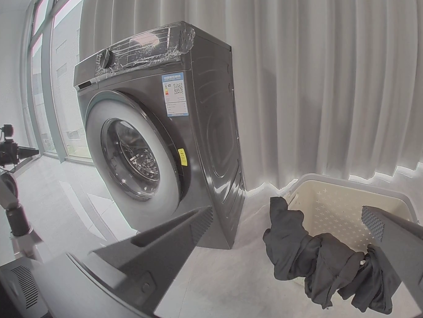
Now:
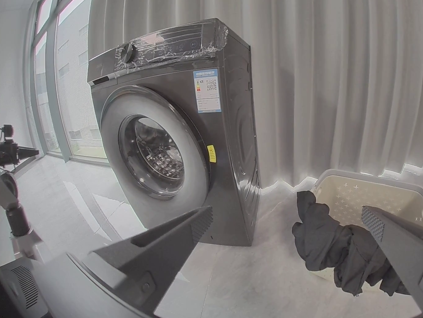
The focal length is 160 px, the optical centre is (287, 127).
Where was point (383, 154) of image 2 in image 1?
[373, 157]
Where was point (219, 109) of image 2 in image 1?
[186, 113]
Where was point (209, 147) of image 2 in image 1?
[180, 151]
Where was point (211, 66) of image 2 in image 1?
[178, 70]
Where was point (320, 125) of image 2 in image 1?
[305, 127]
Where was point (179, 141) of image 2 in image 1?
[152, 144]
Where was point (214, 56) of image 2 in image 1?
[179, 60]
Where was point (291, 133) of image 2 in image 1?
[274, 135]
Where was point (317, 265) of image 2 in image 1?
[284, 275]
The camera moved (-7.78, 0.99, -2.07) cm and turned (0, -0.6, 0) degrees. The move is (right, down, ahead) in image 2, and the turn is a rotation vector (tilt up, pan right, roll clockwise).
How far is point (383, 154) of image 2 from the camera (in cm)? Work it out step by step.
In image 1: (373, 157)
Lens distortion: too large to triangulate
Depth by eye ≈ 96.8 cm
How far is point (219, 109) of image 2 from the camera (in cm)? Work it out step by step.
In image 1: (186, 113)
Lens distortion: too large to triangulate
Depth by eye ≈ 39.2 cm
